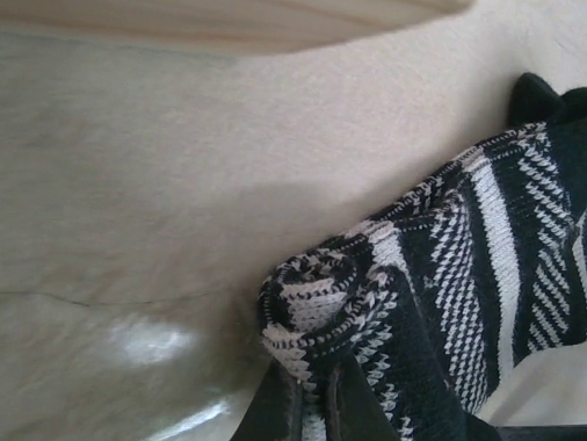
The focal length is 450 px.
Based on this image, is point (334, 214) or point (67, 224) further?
point (334, 214)

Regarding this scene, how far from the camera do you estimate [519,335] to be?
14.1cm

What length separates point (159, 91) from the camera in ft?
0.258

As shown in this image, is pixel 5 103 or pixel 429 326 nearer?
pixel 5 103

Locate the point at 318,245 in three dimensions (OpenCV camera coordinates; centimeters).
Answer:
(0.6, 0.6, 10.4)

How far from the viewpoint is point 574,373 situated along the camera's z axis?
0.212 m

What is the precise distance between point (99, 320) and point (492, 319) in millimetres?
106

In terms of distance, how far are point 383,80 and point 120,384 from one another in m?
0.087

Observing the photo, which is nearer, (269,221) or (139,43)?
(139,43)

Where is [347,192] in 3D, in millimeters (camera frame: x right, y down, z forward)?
(13, -7, 108)

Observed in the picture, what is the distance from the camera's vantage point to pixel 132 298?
83 millimetres

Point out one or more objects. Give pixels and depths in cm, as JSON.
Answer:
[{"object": "black sock", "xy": [495, 268], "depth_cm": 12.6}]

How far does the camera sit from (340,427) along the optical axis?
6.1 centimetres

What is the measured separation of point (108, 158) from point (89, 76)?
0.013 m

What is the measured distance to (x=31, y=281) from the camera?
7.3cm

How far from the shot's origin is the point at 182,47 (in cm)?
7.6

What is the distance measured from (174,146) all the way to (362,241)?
0.145ft

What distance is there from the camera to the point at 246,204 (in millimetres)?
93
